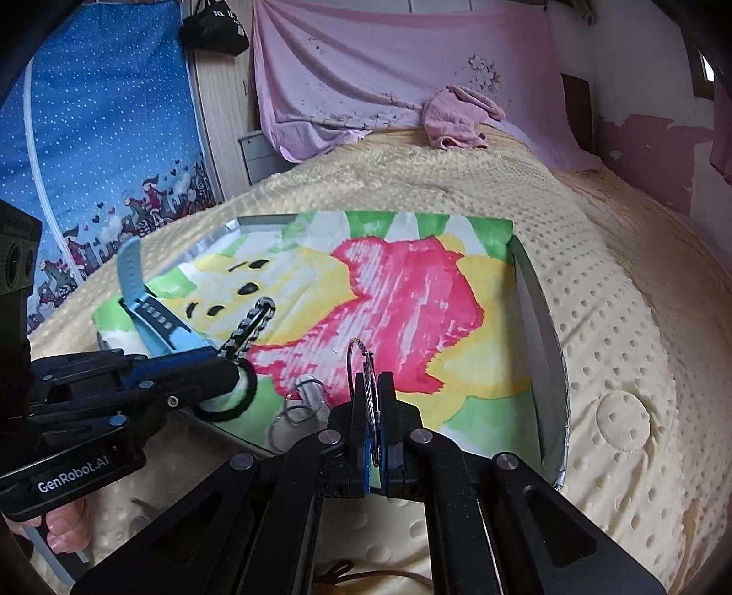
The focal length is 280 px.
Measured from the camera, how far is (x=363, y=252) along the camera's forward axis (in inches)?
11.01

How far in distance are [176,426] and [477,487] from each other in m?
0.17

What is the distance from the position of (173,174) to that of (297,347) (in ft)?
3.47

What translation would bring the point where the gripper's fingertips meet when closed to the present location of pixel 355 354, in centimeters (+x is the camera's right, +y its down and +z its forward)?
(-0.9, -0.7, 5.6)

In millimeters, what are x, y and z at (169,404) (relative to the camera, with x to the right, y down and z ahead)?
(-83, 40, 90)

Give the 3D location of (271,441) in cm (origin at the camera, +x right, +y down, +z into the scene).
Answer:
(-5.2, 7.2, 13.5)

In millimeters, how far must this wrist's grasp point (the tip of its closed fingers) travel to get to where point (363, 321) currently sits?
87

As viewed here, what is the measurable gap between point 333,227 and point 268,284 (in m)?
0.10

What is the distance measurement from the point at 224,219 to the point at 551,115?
1560 mm

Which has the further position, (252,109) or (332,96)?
(252,109)

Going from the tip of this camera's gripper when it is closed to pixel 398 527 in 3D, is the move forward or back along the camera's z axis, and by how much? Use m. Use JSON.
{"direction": "back", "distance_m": 0.031}

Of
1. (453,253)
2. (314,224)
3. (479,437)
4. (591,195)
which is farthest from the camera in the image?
(591,195)

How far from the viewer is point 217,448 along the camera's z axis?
0.13 m

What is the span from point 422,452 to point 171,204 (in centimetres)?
114.1

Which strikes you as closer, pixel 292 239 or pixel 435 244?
pixel 435 244

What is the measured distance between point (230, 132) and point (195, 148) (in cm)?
31.0

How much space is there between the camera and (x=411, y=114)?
1008 mm

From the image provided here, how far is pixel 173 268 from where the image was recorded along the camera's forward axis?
26.0 centimetres

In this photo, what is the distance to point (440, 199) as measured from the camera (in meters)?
0.40

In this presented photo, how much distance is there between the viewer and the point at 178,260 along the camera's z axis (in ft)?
0.88

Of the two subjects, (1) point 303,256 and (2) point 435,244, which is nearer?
(2) point 435,244

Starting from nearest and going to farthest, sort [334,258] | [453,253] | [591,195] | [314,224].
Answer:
[453,253], [334,258], [314,224], [591,195]

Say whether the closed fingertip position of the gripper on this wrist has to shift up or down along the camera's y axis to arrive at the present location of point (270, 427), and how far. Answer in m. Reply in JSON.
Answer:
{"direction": "down", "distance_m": 0.030}

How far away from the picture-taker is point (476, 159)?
65.3 centimetres

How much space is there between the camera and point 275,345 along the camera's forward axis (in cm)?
19.4

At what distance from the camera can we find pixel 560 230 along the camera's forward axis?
0.31m

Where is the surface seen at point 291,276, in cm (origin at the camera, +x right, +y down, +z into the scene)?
(-7.4, -3.1, 26.5)
